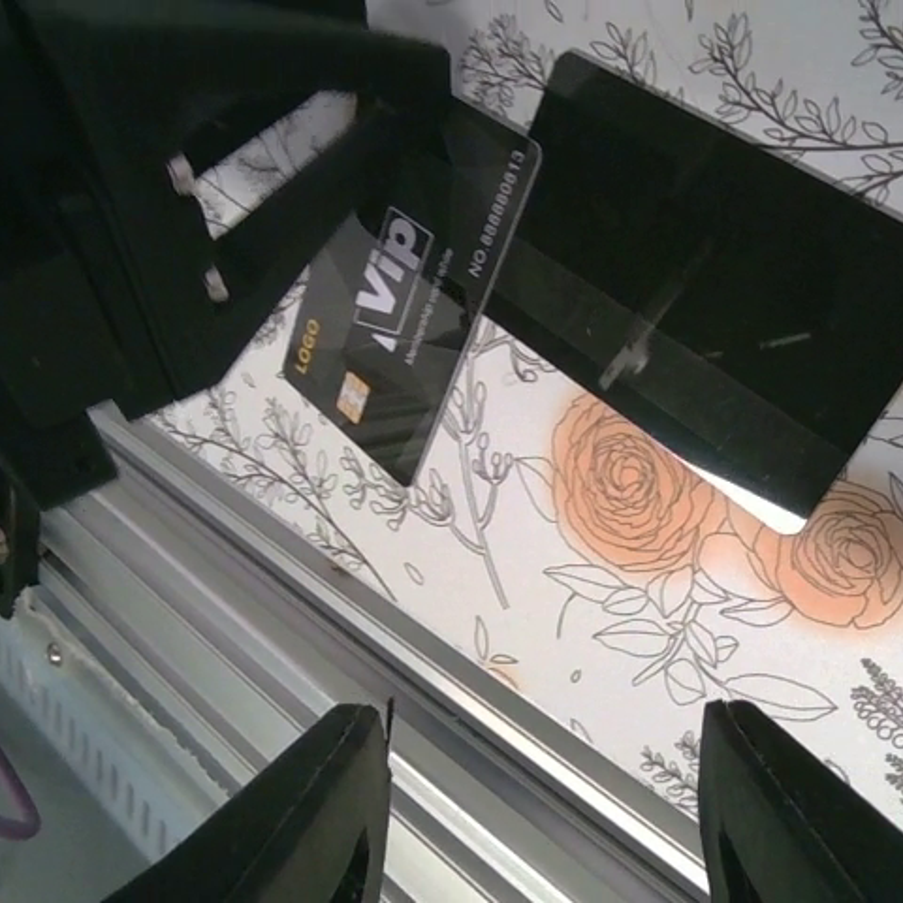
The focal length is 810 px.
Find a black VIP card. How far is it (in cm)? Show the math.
Pixel: (403, 268)
Edges: (341, 427), (469, 105)
Apparent size = √((469 − 341)² + (427 − 105)²) = 347 px
Actual size ≈ 8.4 cm
Depth = focal length × actual size ÷ apparent size = 810 × 8.4 ÷ 347 = 19.6 cm
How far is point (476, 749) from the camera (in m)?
0.197
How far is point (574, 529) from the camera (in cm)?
17.0
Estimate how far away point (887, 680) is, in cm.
13.7
